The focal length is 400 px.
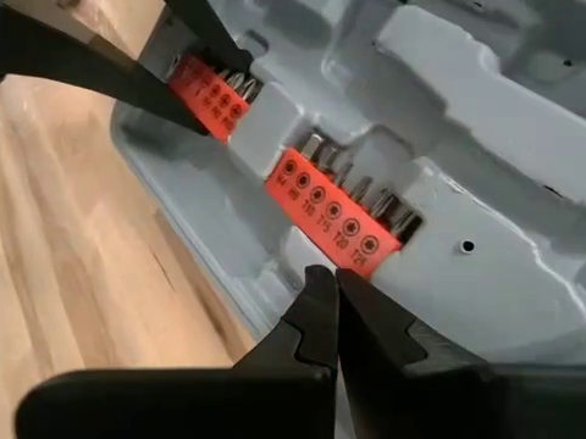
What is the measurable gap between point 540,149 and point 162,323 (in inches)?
6.29

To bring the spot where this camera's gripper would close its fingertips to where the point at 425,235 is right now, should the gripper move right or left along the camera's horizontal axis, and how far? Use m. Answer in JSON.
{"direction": "right", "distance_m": 0.020}

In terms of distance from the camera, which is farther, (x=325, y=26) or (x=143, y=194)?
(x=143, y=194)

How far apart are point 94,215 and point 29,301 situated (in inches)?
3.36

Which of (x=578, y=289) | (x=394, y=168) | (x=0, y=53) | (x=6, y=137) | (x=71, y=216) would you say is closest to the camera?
(x=578, y=289)

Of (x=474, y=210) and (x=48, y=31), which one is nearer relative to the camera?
(x=474, y=210)

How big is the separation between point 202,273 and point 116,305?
0.205ft

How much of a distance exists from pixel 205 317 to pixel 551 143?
0.135m

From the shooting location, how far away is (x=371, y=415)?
7.0 centimetres

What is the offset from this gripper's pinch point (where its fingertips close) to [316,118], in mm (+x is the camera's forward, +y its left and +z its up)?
(13, 5, 50)

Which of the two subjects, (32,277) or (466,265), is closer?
(466,265)

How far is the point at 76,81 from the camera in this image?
142 millimetres

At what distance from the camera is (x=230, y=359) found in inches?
6.13

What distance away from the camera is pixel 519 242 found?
3.47 inches

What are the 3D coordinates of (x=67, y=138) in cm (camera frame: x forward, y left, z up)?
(24.1, 13.7, 4.9)

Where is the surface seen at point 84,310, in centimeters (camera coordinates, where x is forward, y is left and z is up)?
(21.5, 11.3, -4.9)

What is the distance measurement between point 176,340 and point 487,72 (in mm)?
154

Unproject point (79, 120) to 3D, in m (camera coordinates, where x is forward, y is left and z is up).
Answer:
(0.235, 0.126, 0.059)

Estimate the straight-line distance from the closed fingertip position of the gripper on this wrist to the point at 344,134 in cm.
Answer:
4.5

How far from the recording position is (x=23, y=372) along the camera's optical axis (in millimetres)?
247

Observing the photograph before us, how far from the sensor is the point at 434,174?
10.0 centimetres

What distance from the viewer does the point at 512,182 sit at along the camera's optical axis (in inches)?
3.62

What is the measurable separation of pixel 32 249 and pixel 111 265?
0.289ft

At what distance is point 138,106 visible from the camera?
15.8 centimetres

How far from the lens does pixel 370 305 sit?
0.261 feet

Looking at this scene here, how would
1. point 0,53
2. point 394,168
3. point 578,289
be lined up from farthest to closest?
point 0,53
point 394,168
point 578,289

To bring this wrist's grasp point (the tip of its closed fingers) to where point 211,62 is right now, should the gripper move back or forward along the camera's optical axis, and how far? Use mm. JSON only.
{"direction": "forward", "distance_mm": 53}
